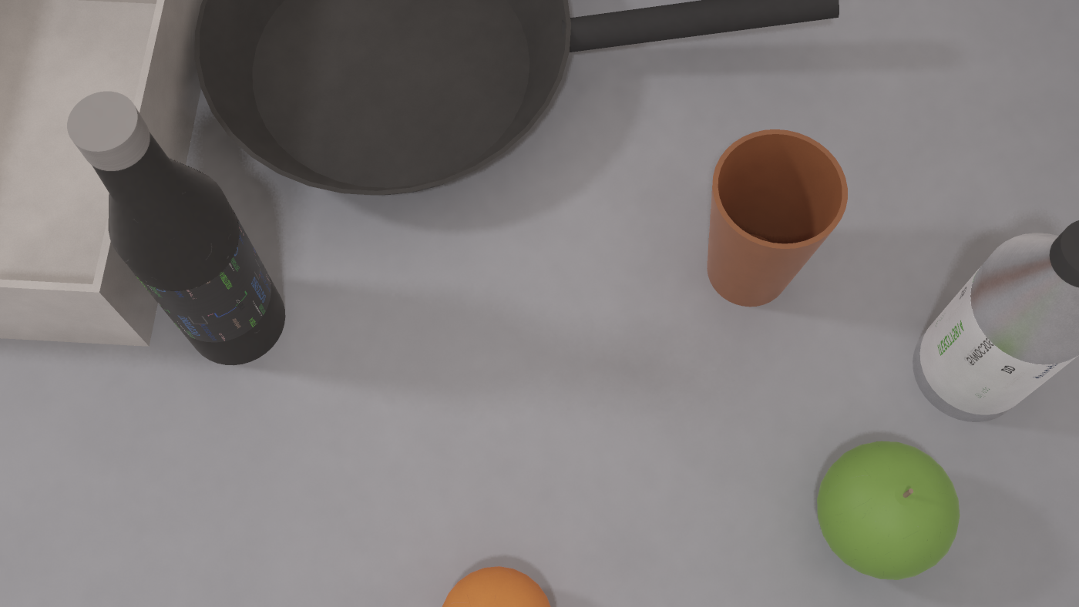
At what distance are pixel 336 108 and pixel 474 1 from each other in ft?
0.41

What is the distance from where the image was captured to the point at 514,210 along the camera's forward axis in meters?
0.73

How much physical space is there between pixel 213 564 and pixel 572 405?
0.22 m

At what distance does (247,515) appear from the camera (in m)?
0.66

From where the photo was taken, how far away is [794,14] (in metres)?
0.71

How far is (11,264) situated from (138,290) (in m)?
0.10

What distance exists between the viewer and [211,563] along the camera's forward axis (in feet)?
2.13

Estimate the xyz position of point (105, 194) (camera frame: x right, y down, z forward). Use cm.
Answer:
(-27.8, -7.0, 73.7)

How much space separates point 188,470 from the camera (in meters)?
0.67

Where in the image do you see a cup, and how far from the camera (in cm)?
(772,208), 69.2 cm

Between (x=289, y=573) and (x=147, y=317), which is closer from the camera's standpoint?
(x=289, y=573)

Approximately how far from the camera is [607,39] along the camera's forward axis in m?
0.73

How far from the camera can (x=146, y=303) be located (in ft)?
2.27

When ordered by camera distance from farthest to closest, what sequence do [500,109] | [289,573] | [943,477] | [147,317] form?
1. [500,109]
2. [147,317]
3. [289,573]
4. [943,477]

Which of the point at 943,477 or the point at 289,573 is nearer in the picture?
the point at 943,477

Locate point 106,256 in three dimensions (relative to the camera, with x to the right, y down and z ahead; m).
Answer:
(-0.237, -0.026, 0.630)

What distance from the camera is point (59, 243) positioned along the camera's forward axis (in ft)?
2.37

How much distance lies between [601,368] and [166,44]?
0.33m
